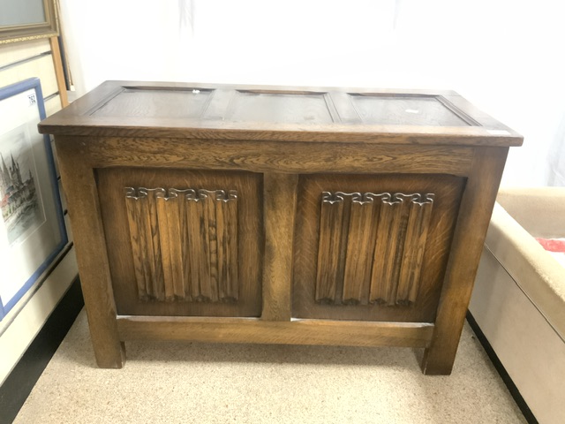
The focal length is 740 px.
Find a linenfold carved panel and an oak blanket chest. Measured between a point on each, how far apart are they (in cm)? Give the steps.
Linenfold carved panel: pixel (372, 247), depth ≈ 168.8 cm
Oak blanket chest: pixel (276, 212), depth ≈ 164.1 cm
Offset across the image ≈ 23.2 cm
Depth offset = 168.8 - 164.1 = 4.7 cm
Total distance = √(offset across the image² + depth offset²) = √(23.2² + 4.7²) = 23.7 cm
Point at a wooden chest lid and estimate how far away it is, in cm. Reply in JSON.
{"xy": [279, 113], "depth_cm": 166.5}
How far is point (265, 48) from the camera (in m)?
1.972
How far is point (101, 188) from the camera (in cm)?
162.7
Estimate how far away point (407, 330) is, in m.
1.780
